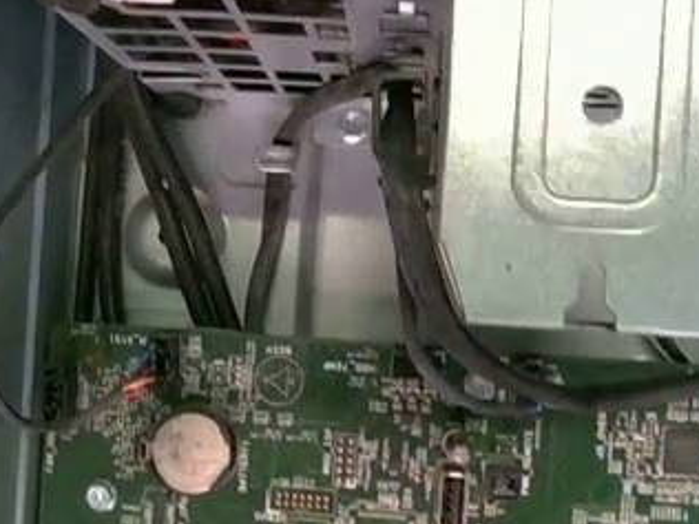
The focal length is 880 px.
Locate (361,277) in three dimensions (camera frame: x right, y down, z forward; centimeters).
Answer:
(0.3, 0.4, 23.5)

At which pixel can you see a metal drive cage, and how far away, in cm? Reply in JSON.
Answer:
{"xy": [587, 80], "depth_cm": 13.9}

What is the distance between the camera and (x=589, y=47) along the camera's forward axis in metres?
0.139

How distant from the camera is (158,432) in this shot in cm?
21.7

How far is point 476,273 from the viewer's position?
13.9 centimetres

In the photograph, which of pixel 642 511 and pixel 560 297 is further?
pixel 642 511

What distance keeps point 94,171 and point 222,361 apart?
6.4 centimetres

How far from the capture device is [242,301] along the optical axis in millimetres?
239

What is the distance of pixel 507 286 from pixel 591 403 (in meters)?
0.076

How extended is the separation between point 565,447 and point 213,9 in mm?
134

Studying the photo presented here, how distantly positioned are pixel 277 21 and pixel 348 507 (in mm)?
120

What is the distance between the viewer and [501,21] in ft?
0.461

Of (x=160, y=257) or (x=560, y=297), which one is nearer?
(x=560, y=297)

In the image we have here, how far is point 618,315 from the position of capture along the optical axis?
138mm

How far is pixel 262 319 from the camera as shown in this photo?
0.773ft

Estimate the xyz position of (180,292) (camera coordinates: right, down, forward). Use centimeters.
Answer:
(-4.6, 0.9, 24.0)

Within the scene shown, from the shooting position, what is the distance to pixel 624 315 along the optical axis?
0.138 m

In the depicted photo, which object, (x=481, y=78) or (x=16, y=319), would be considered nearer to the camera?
(x=481, y=78)
